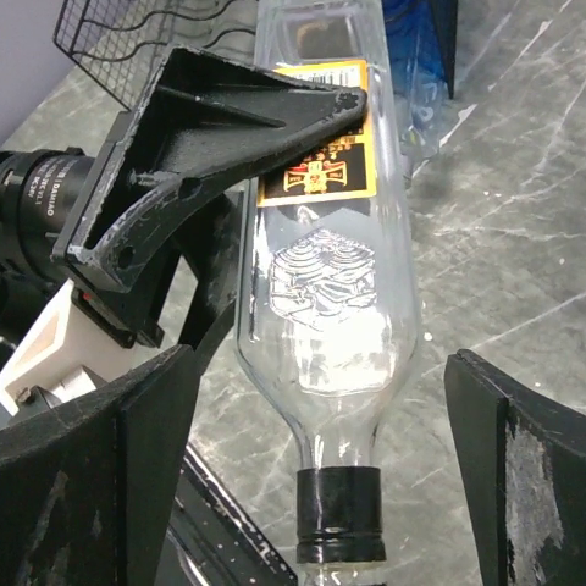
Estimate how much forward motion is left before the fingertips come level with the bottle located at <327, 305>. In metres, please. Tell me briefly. The bottle located at <327, 305>: 0.031 meters.
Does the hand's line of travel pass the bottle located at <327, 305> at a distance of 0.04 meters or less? yes
